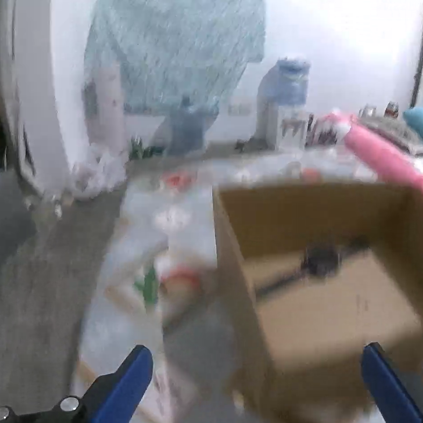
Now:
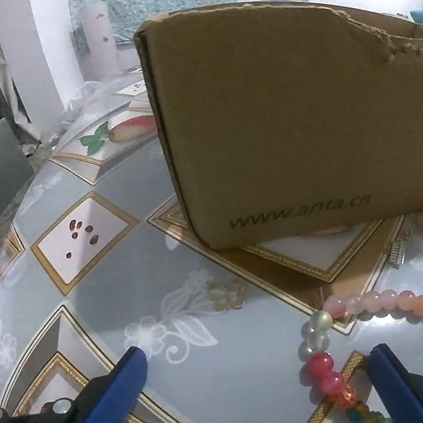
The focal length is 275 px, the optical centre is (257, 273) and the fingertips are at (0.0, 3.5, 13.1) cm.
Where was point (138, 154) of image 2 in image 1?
[196, 325]
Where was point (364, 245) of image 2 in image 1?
[350, 407]
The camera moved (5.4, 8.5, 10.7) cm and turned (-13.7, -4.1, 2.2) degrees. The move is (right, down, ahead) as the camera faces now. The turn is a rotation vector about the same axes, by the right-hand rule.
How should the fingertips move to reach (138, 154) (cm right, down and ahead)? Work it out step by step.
In image 1: (196, 325)
Lens distortion: too large to triangulate
Depth ≈ 20.3 cm
Right of the camera ≈ -10.2 cm
Down from the camera ≈ -10.1 cm
Offset = (right, down, depth) - fingertips = (-10.2, -10.1, 20.3) - (0.0, 3.5, 13.1) = (-10.2, -13.6, 7.2) cm
Is that point where the fingertips would close? no
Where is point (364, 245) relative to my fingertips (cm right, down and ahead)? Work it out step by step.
In image 1: (350, 407)
Lens distortion: too large to triangulate
Depth ≈ 14.6 cm
Right of the camera ≈ 6.0 cm
Down from the camera ≈ -1.6 cm
Offset = (right, down, depth) - fingertips = (6.0, -1.6, 14.6) - (0.0, 3.5, 13.1) = (6.0, -5.1, 1.5) cm
Is that point where the fingertips would close? no
